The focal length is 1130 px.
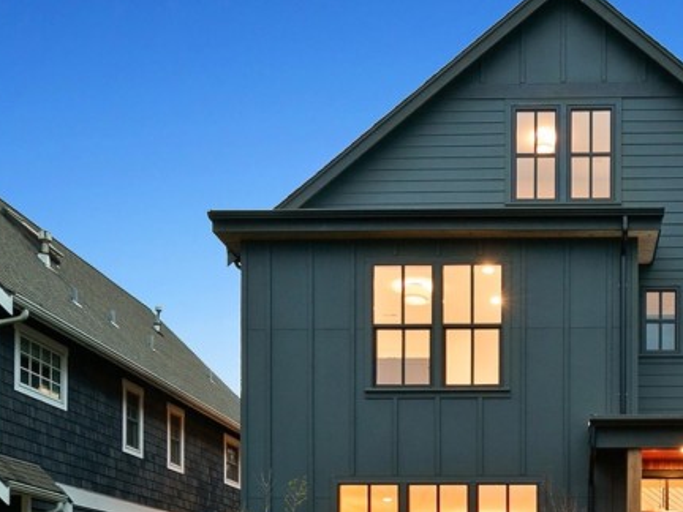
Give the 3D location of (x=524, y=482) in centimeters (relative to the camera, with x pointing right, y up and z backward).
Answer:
(255, -319, -1562)

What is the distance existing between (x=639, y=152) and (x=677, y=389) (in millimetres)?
3875

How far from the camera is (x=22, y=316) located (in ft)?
54.5

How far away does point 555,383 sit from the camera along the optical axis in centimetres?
1589

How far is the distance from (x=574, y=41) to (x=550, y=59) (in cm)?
48

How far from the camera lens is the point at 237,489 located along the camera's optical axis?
2754cm

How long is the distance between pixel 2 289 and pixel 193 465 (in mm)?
9116

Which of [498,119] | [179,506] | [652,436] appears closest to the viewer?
[652,436]

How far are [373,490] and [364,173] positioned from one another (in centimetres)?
535

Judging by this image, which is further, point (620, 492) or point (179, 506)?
point (179, 506)

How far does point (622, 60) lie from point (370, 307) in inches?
233

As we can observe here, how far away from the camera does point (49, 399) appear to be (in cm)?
1818

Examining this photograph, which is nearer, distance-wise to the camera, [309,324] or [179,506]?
[309,324]

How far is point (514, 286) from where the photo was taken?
53.4 feet

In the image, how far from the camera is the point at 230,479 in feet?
88.8

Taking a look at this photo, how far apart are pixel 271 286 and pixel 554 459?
15.7 feet

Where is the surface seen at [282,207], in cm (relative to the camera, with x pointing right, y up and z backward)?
(-84, 70, -1775)

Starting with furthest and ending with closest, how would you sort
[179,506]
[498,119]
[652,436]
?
[179,506], [498,119], [652,436]

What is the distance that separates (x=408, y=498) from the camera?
15.9 m

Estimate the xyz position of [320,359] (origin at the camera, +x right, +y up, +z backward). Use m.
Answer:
(-0.28, -1.50, -16.55)

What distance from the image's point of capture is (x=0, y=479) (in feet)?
50.3

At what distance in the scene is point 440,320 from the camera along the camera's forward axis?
1635 centimetres
